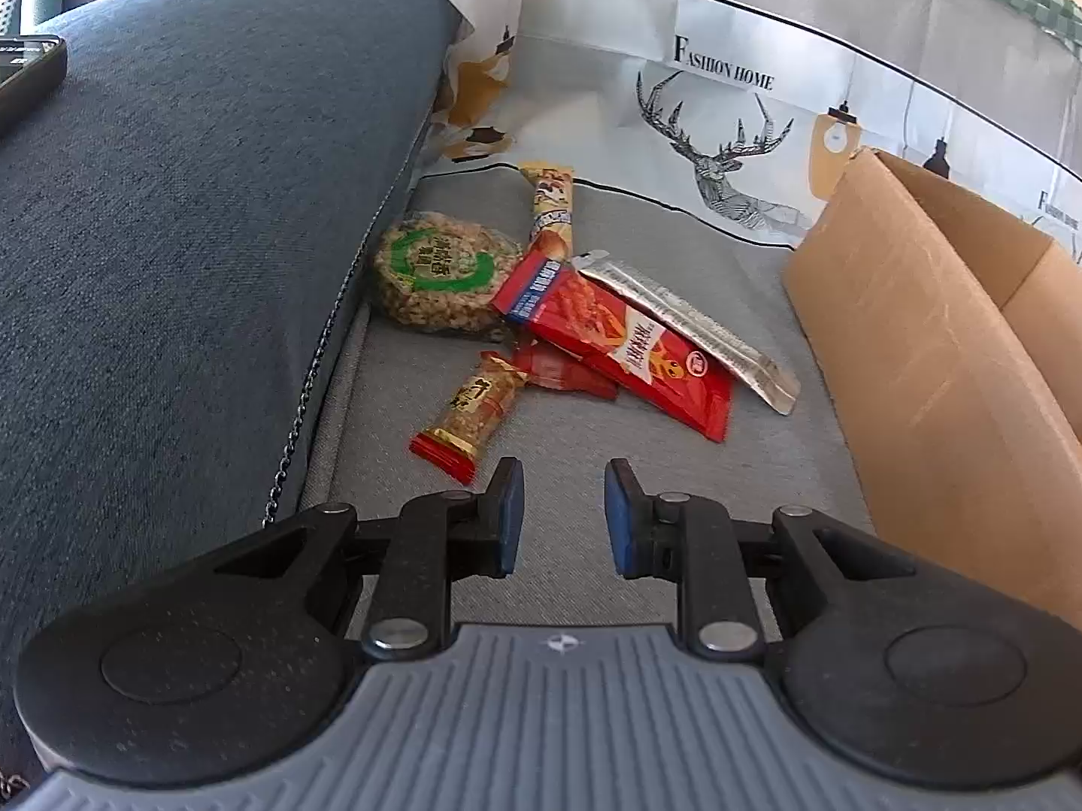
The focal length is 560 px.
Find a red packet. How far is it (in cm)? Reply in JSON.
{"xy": [547, 297], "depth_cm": 30.5}
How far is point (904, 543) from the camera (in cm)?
24.2
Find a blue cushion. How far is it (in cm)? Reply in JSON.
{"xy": [176, 219], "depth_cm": 11.1}
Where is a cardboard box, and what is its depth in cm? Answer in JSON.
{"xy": [961, 340], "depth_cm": 23.0}
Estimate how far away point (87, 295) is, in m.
0.083
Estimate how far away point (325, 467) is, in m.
0.218
